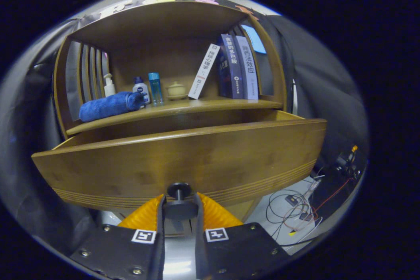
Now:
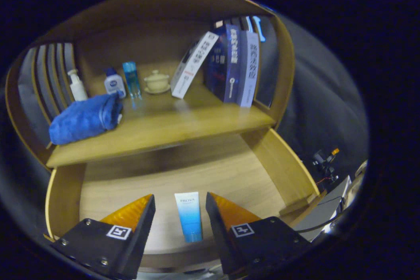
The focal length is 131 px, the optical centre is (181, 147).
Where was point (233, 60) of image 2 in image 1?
[233, 61]
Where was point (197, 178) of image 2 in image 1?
hidden
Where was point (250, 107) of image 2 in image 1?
[257, 100]
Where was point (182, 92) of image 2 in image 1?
[196, 93]
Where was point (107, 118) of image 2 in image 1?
[132, 99]
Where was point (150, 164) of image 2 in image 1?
hidden
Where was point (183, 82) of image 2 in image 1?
[197, 85]
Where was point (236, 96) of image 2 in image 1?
[243, 91]
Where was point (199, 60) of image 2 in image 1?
[208, 67]
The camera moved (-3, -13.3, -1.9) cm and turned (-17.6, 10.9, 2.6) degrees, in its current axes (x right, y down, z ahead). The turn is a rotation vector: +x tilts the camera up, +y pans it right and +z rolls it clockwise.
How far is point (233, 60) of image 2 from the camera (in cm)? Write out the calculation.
In image 1: (233, 61)
Lens distortion: too large to triangulate
Depth ~ 22.0 cm
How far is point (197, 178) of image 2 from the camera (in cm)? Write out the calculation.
In image 1: hidden, so can't triangulate
Depth ~ 28.8 cm
